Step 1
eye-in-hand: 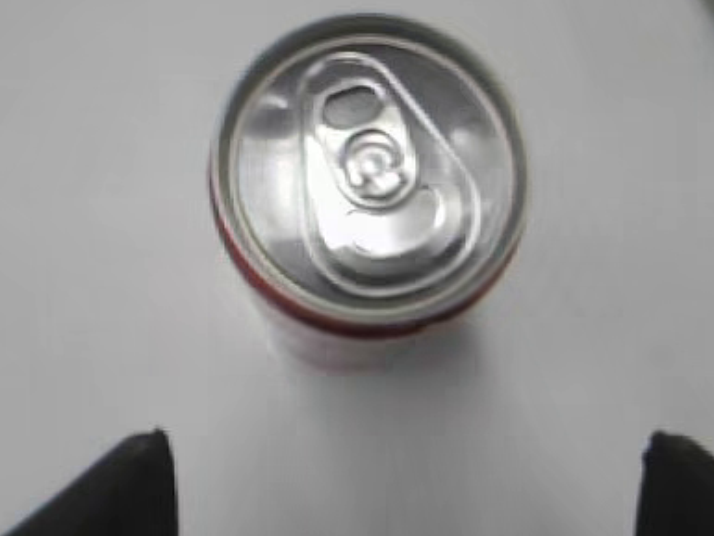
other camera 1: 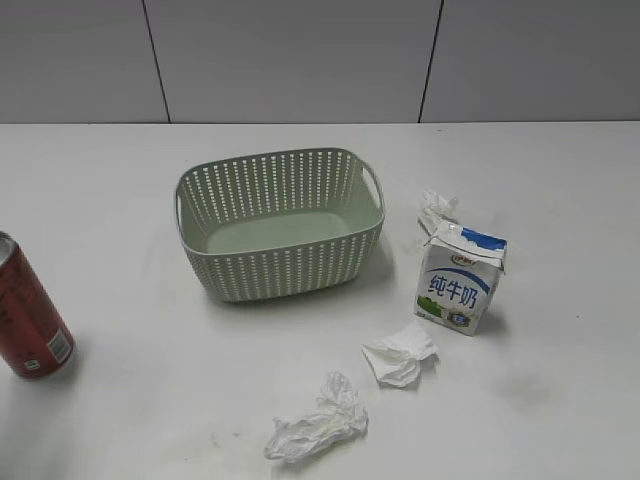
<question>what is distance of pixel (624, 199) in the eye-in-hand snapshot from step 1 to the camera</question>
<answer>It's 33.5 cm away.</answer>
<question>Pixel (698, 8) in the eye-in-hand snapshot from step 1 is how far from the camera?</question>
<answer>Roughly 35.9 cm.</answer>
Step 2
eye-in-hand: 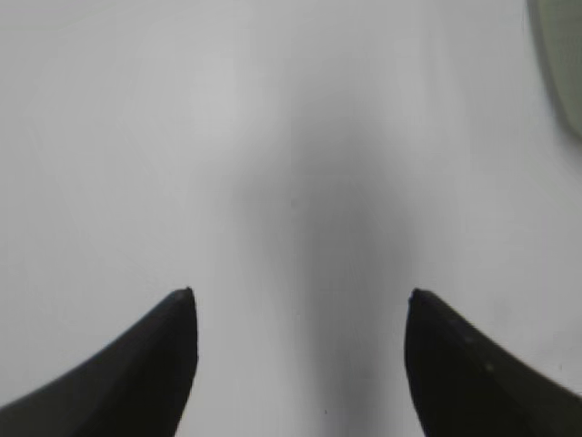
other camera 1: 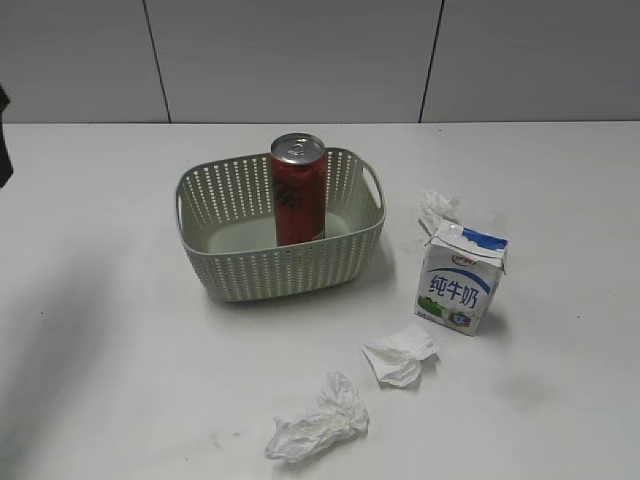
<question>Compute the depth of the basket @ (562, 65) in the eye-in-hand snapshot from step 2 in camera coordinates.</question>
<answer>Depth: 30.4 cm.</answer>
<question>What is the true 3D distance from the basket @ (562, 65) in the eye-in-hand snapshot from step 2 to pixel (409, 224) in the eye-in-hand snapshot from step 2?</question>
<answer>Best guess: 14.7 cm.</answer>
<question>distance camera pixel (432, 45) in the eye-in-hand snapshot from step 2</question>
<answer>Its depth is about 30.9 cm.</answer>
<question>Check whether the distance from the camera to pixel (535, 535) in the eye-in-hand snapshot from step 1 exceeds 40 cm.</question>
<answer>no</answer>
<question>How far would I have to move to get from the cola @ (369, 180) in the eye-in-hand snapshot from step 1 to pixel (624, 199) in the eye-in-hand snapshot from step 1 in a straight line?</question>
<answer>18.6 cm</answer>
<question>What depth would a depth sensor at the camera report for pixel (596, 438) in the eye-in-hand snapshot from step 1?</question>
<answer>Around 31.2 cm.</answer>
